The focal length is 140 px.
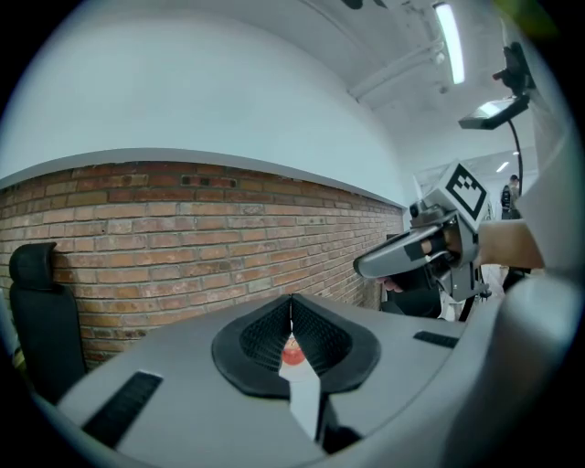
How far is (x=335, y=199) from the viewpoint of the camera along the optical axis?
0.957m

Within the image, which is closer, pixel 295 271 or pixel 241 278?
pixel 241 278

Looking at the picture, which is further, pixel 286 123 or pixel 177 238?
pixel 286 123

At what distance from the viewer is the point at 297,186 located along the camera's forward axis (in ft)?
2.501

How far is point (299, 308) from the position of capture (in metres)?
0.093

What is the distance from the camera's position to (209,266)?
48.5 centimetres

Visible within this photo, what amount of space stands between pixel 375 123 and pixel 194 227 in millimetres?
2643

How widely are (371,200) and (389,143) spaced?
1789 millimetres

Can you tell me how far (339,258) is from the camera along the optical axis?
3.082 ft

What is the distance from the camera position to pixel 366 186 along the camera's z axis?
1.022m

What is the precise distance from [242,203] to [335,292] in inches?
32.57

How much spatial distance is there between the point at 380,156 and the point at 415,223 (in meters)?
1.861

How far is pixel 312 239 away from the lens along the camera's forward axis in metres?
0.799

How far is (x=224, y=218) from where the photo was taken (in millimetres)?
531

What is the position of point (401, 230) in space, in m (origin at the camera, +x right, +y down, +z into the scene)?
(2.095, -0.013, 2.198)

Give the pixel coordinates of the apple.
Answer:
[291,354]

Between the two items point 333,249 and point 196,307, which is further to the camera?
point 333,249

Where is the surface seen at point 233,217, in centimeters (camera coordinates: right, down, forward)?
(-23.9, -6.0, 55.3)
